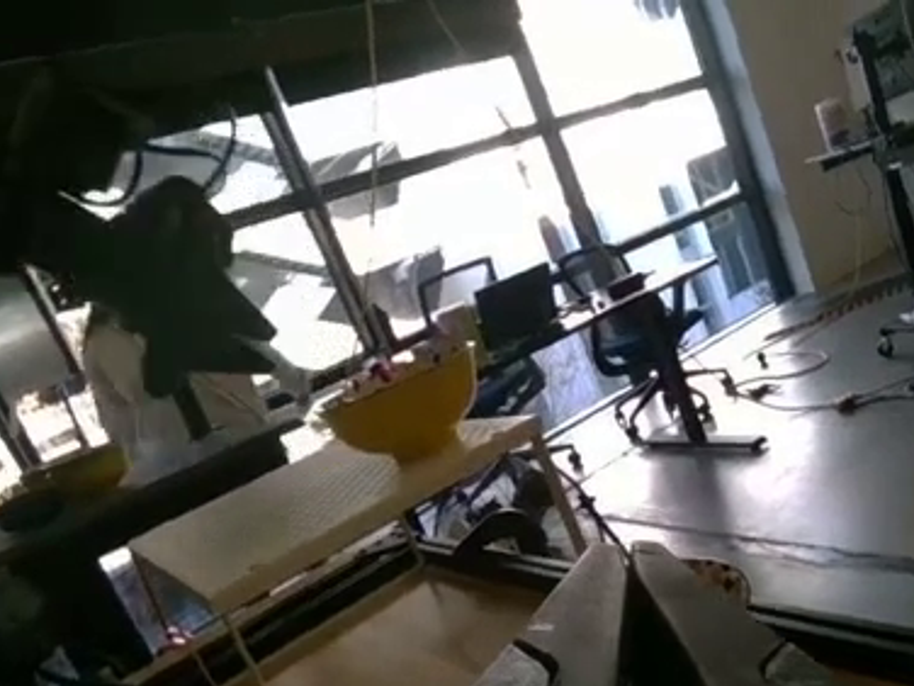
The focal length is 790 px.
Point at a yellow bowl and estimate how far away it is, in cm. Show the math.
Location: (392, 424)
Edges: (346, 443), (476, 388)
Span in the image = sqrt((476 - 346)**2 + (443 - 388)**2) = 141 px
Actual span ~ 9.4 cm
Depth = focal length * actual span / span in the image = 790 * 9.4 / 141 = 52.7 cm
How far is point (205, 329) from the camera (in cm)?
53.4
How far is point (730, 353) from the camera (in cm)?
476.9
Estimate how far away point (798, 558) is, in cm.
233.6
